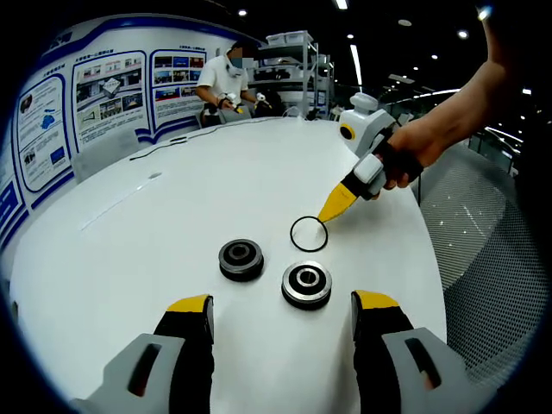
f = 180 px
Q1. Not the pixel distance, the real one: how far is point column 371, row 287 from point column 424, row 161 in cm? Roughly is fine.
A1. Looks like 20 cm.

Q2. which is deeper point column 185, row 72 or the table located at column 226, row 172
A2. Point column 185, row 72 is further away.

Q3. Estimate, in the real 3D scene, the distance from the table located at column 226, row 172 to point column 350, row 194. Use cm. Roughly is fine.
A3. Looks like 28 cm.

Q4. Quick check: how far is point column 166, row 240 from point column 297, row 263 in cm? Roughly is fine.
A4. roughly 17 cm

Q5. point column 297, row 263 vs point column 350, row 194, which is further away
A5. Point column 350, row 194, by depth.

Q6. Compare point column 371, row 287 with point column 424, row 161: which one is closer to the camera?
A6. That would be point column 371, row 287.

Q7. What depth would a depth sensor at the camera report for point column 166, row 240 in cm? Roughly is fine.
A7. It's 21 cm away.

